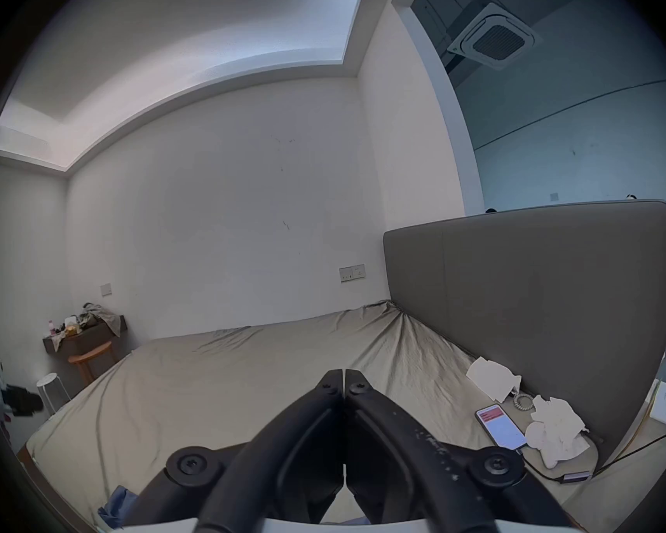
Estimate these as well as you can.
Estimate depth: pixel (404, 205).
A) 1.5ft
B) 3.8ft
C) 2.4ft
B
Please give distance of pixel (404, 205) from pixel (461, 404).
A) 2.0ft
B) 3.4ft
B
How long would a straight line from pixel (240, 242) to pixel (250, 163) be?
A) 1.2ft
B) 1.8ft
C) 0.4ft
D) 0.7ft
B
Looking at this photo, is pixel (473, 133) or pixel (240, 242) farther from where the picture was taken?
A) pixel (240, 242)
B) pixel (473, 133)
B
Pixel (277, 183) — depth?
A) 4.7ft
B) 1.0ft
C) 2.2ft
A
